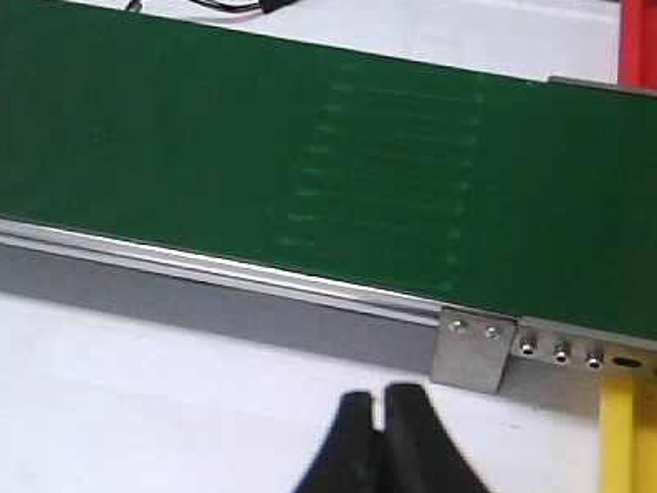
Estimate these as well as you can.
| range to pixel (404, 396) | 110 mm |
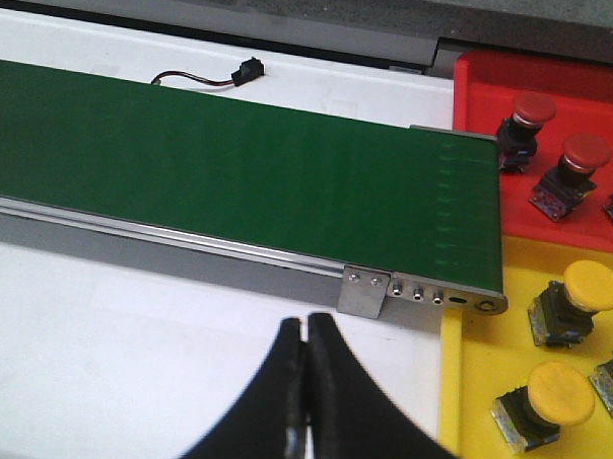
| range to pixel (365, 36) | 574 mm |
